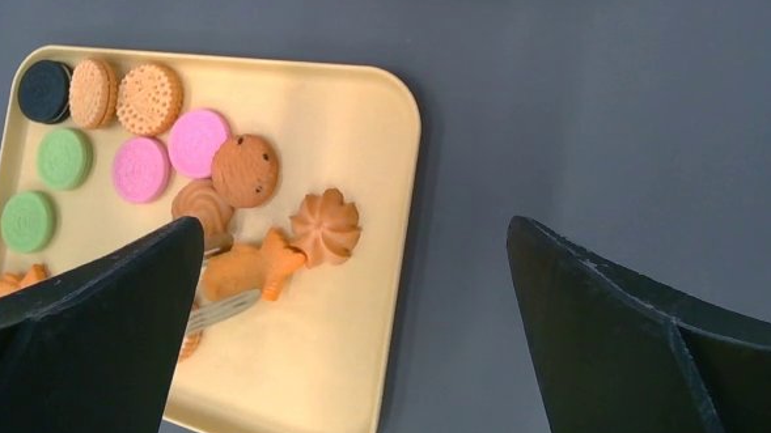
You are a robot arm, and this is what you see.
If you read the photo like a line of Hebrew text, does the brown round cookie at x=245, y=161 come after or before the middle? Answer: After.
Relative to the gripper, which way, right or left in the camera view, is the tan cookie at x=149, y=102's sideways misalignment? Answer: Left.
Which side of the image has the tan cookie at x=149, y=102 in it, right or left? Answer: Left.
